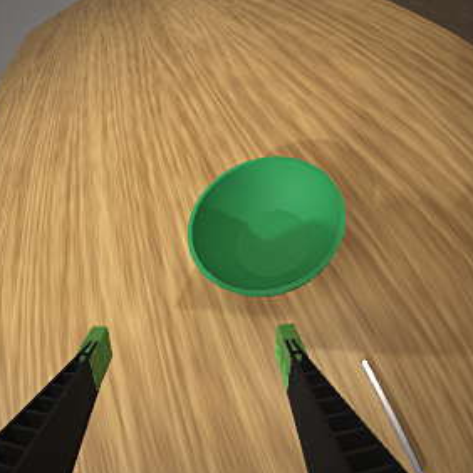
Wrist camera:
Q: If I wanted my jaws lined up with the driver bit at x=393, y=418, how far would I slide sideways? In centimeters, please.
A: Right by 10.2 cm.
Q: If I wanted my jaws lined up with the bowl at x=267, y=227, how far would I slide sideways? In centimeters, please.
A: Right by 4.9 cm.
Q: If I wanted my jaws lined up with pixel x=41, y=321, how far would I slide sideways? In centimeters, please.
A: Left by 13.1 cm.
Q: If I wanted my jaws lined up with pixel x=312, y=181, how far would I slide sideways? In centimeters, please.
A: Right by 7.5 cm.
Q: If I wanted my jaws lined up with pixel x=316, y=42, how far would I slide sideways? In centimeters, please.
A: Right by 13.3 cm.
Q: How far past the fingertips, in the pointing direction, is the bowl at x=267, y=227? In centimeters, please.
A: 6.2 cm.
